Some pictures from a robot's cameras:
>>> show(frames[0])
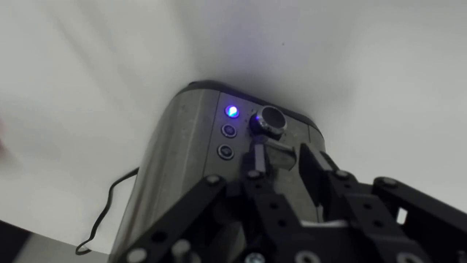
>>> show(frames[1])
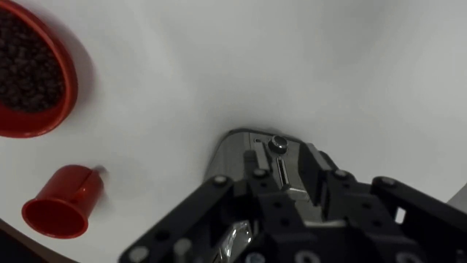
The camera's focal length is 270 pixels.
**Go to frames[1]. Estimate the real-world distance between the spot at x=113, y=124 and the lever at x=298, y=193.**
Around 290 mm.

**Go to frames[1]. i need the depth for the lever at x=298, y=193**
317 mm, roughly.

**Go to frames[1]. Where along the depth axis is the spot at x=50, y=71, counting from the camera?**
It's about 333 mm away.

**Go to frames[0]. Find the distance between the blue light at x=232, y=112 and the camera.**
That's 203 mm.

